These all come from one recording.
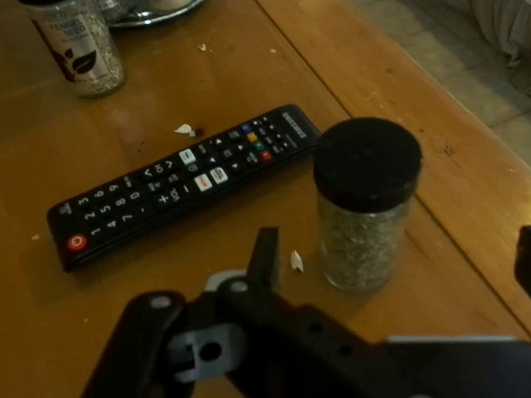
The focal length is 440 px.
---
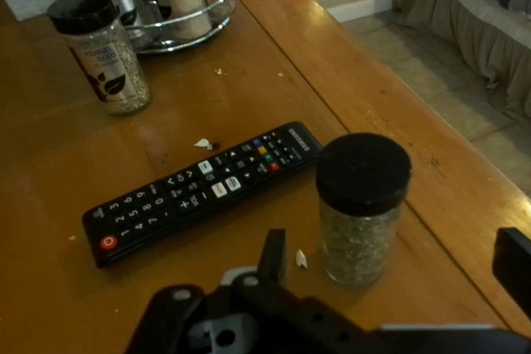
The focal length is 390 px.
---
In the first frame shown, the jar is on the right.
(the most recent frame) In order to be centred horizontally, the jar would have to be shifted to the left.
